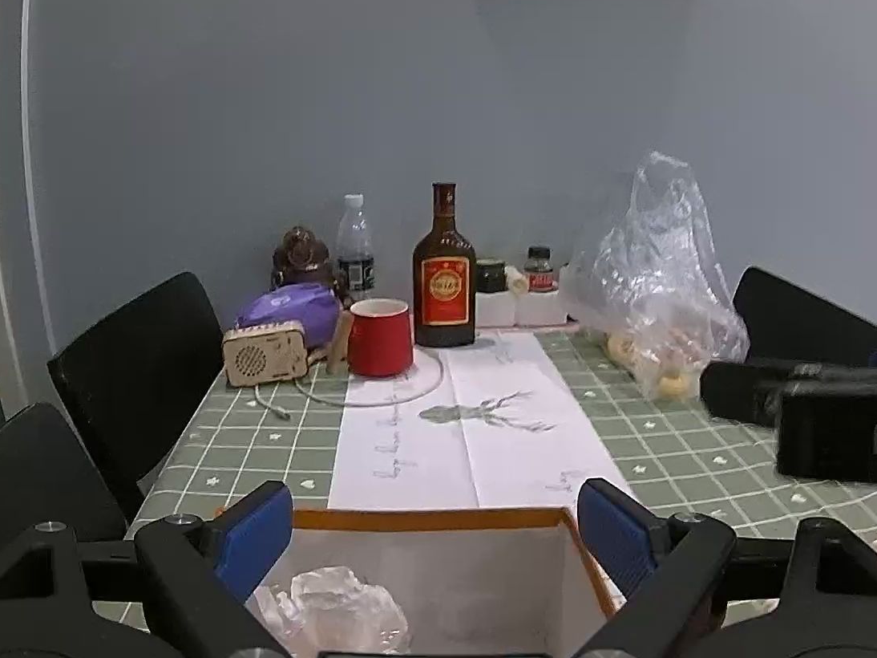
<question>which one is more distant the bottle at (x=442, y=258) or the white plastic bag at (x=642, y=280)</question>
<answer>The bottle</answer>
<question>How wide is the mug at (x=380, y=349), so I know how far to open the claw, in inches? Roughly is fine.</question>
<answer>3 in</answer>
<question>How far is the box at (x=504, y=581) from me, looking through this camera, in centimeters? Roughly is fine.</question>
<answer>36 cm</answer>
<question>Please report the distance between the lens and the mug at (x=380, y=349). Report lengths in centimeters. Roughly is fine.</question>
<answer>80 cm</answer>
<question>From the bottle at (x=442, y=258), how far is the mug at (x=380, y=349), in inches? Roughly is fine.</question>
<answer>7 in</answer>
